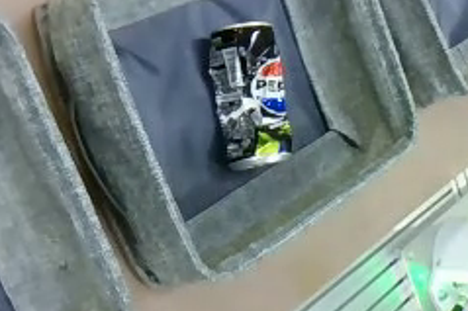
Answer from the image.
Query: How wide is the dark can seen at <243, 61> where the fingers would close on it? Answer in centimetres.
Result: 5.6 centimetres
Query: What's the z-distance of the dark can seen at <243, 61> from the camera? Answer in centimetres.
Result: 53.6 centimetres
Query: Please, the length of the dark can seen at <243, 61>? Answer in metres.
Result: 0.111 metres
